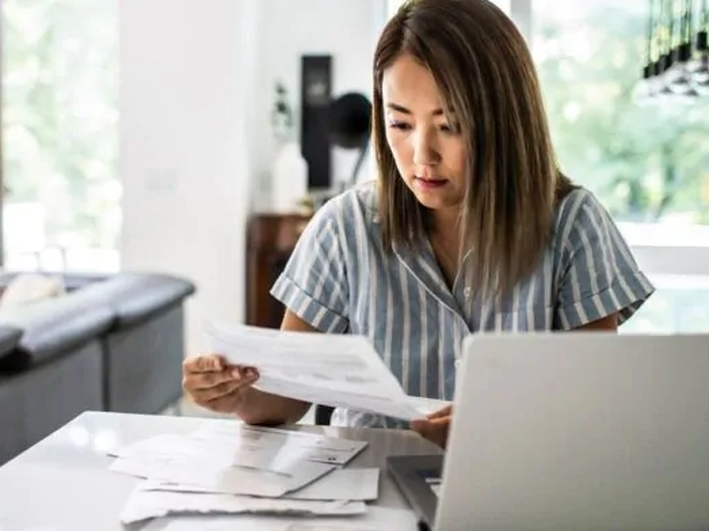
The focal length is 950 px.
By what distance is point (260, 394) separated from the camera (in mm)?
1169

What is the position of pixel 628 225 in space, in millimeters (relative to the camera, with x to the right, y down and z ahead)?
(1303, -191, 4579)

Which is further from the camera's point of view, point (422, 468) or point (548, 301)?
point (548, 301)

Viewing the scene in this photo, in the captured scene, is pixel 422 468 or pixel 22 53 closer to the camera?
pixel 422 468

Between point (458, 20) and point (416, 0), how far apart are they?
80mm

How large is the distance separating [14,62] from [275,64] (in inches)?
54.4

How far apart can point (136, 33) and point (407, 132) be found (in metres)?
3.34

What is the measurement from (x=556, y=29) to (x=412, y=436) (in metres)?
3.70

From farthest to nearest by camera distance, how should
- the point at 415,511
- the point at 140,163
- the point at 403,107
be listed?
the point at 140,163 → the point at 403,107 → the point at 415,511

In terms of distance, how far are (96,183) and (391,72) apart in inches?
156

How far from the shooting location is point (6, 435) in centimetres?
219

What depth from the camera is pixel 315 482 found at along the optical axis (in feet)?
3.17

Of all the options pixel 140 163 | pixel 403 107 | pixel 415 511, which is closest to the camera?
pixel 415 511

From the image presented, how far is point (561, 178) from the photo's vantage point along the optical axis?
4.28ft

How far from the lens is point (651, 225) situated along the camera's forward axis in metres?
4.57

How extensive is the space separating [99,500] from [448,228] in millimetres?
633

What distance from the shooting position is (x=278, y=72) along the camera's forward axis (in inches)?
178

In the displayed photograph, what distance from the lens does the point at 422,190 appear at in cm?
120

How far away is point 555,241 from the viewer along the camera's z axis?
1248mm

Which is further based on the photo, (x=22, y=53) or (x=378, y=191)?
(x=22, y=53)

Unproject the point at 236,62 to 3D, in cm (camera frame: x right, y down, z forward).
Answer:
(-52, -90, 420)

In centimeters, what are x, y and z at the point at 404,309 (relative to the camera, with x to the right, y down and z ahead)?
(7, 6, 128)

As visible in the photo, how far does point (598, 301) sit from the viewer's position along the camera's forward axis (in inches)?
48.4
